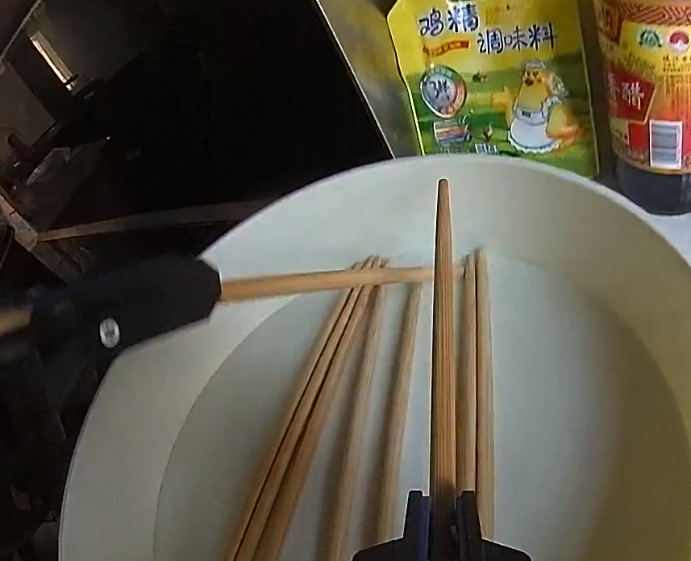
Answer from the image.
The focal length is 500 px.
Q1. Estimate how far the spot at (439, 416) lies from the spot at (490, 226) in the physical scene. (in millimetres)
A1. 132 millimeters

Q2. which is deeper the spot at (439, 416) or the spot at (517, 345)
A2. the spot at (517, 345)

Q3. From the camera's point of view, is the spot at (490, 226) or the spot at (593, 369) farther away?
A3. the spot at (490, 226)

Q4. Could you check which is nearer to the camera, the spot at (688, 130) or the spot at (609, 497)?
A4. the spot at (609, 497)

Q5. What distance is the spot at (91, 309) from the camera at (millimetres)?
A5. 104 millimeters

